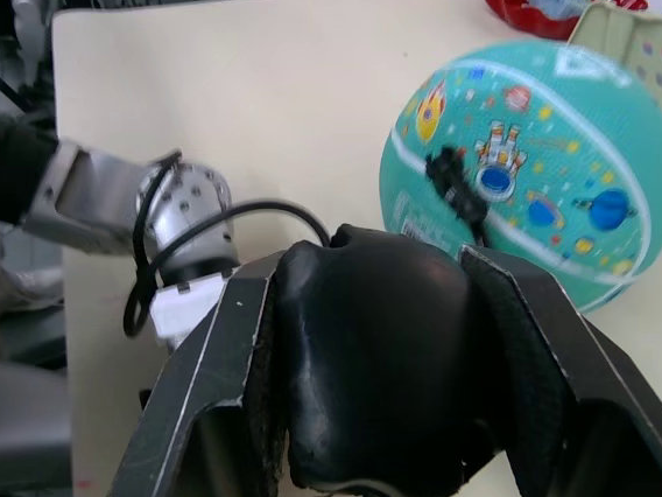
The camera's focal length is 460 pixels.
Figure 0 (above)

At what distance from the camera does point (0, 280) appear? 1005 mm
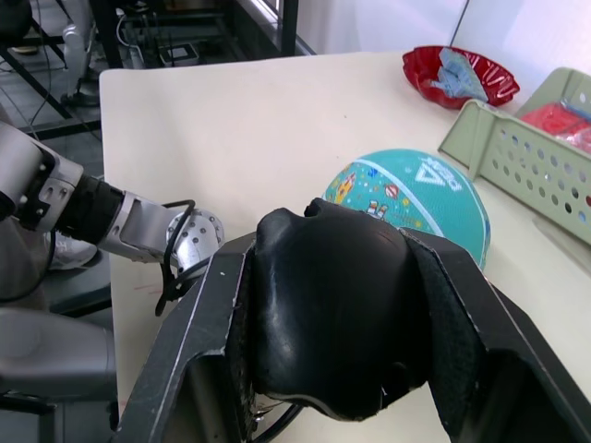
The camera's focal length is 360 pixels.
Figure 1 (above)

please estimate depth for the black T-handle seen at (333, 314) 69 mm
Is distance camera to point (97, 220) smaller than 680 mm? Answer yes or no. Yes
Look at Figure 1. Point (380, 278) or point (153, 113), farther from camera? Point (153, 113)
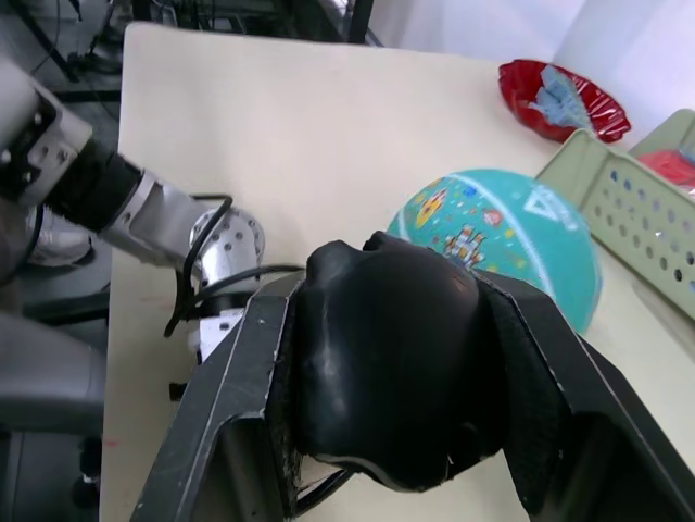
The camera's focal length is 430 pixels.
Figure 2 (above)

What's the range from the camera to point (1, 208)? 278 mm
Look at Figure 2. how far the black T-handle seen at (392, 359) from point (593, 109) 814 mm
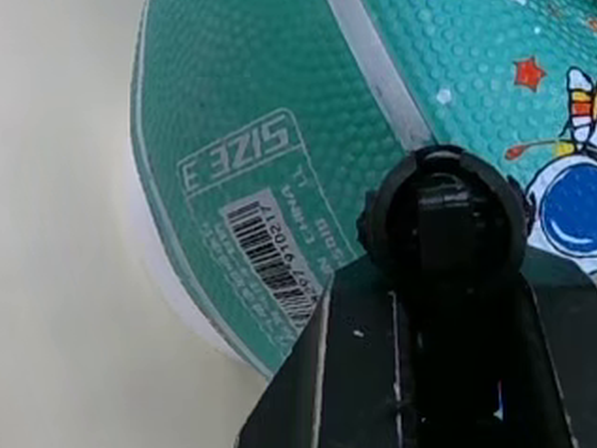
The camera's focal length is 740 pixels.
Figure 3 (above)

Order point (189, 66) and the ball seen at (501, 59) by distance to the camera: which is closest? The ball seen at (501, 59)
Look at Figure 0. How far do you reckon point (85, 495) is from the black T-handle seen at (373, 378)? 251 mm
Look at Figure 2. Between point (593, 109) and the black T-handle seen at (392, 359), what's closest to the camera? The black T-handle seen at (392, 359)
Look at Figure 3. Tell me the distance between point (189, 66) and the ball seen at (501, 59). 53 mm
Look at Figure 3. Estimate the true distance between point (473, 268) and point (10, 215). 150 mm
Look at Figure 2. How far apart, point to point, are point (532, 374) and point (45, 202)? 317 mm
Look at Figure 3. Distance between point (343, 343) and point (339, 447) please 14 mm
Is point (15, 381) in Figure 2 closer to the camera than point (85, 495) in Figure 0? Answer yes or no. No
